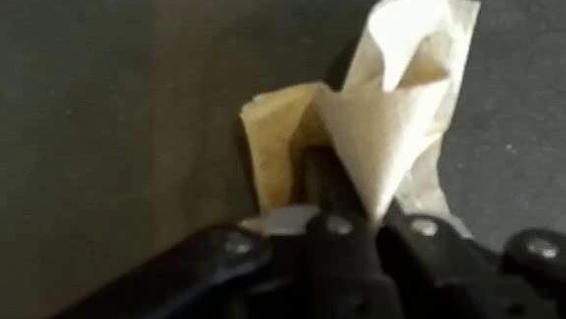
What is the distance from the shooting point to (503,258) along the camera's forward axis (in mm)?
129

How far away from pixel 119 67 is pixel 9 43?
3.1cm

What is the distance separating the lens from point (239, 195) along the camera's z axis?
0.597 ft

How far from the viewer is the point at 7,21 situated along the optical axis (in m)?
0.182

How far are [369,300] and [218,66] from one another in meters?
0.091

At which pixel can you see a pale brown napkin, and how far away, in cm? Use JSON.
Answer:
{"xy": [386, 127], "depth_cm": 13.9}

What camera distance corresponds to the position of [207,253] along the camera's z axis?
0.382 ft

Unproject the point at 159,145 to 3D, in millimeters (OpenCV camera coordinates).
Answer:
(-32, -4, 183)

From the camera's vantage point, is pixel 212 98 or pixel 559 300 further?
pixel 212 98

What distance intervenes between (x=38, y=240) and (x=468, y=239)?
0.381 feet

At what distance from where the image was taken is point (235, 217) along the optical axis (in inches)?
7.22

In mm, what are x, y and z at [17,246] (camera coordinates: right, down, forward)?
(-72, 24, 193)

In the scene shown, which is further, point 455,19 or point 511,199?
point 511,199

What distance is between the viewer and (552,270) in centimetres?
12.0

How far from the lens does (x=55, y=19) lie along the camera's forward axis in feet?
0.592

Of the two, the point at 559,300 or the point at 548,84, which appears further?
the point at 548,84

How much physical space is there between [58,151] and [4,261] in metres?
0.035

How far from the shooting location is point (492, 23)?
0.168m
